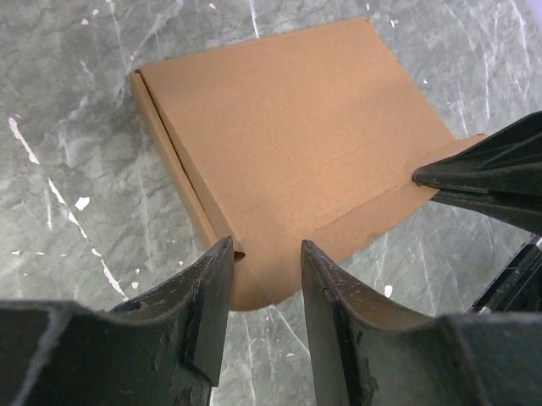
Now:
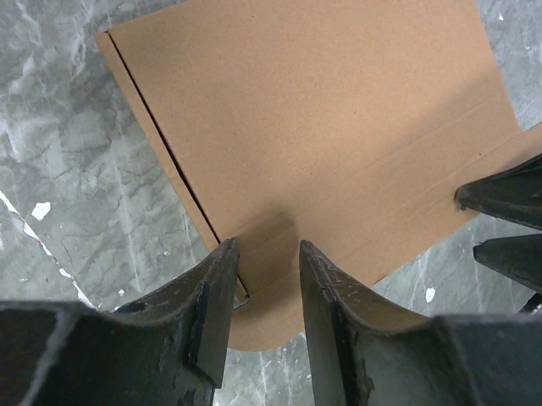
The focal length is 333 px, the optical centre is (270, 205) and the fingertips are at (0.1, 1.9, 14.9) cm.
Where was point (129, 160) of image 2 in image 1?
[150, 169]
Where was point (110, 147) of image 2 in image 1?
[136, 159]
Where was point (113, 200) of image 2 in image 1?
[135, 199]
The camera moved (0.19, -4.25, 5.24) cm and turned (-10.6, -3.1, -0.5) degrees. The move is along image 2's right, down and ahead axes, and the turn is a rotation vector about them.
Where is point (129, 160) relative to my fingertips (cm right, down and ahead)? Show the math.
In image 1: (150, 169)
Lens distortion: small
Without the rotation = (150, 169) rotated by (10.6, 3.1, 0.5) degrees = (166, 105)
Parallax in y = 105 - 160 = -55 px
Pixels from centre = 105 - 205 = -100 px
Depth = (focal length * move down - pixels from centre * move ahead) / parallax = (333 * (-4.25) - (-100) * 5.24) / (-55) = (-1415.25 - (-524)) / (-55) = -891.25 / (-55) = 16.2 cm
Right of the camera = (x - centre x) * depth / focal length = (129 - 270) * 16.2 / 333 = -6.9 cm
Down from the camera = (y - centre y) * depth / focal length = (160 - 205) * 16.2 / 333 = -2.2 cm
From the fingertips = (right, down, depth) - fingertips = (-6.9, -2.2, 16.2) - (0.1, 1.9, 14.9) = (-7.0, -4.1, 1.3) cm
Between the fingers? no
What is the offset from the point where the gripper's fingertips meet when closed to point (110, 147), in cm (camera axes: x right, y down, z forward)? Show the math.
In image 1: (136, 159)
Lens distortion: small
Without the rotation = (136, 159) rotated by (10.6, 3.1, 0.5) degrees = (152, 94)
Parallax in y = 94 - 147 = -53 px
Pixels from centre = 94 - 205 = -111 px
Depth = (focal length * move down - pixels from centre * move ahead) / parallax = (333 * (-4.25) - (-111) * 5.24) / (-53) = (-1415.25 - (-581.64)) / (-53) = -833.61 / (-53) = 15.7 cm
Right of the camera = (x - centre x) * depth / focal length = (110 - 270) * 15.7 / 333 = -7.5 cm
Down from the camera = (y - centre y) * depth / focal length = (147 - 205) * 15.7 / 333 = -2.7 cm
From the fingertips = (right, down, depth) - fingertips = (-7.5, -2.7, 15.7) - (0.1, 1.9, 14.9) = (-7.6, -4.6, 0.8) cm
Between the fingers? no
